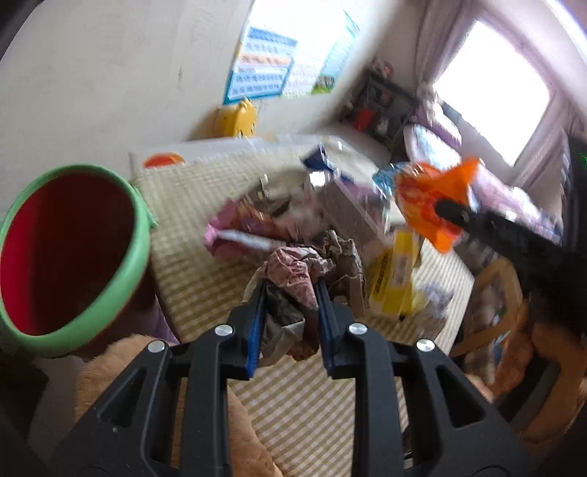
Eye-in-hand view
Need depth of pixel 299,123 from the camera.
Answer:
135 cm.
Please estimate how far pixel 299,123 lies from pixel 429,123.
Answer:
139 cm.
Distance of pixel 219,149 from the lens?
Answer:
37 cm.
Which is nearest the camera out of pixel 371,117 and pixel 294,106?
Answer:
Pixel 294,106.
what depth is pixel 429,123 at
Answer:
173 cm.
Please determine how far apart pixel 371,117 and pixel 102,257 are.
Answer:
258 cm.
